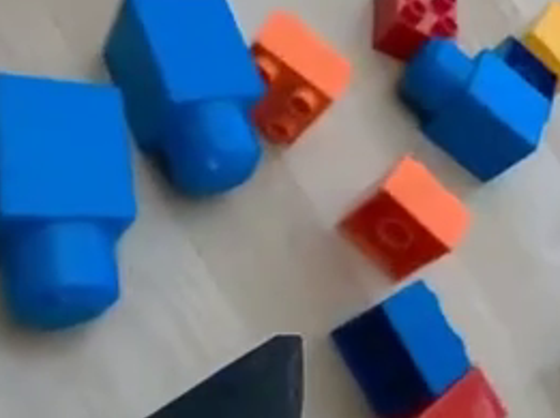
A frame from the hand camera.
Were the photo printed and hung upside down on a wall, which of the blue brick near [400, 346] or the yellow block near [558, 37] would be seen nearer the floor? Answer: the yellow block
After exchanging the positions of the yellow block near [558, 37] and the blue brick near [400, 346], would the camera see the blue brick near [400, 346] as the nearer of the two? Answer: no
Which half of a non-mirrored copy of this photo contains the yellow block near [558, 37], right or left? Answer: right
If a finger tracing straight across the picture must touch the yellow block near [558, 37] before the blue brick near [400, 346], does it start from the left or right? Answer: right
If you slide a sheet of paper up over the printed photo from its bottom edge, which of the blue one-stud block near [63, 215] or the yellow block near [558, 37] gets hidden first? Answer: the blue one-stud block
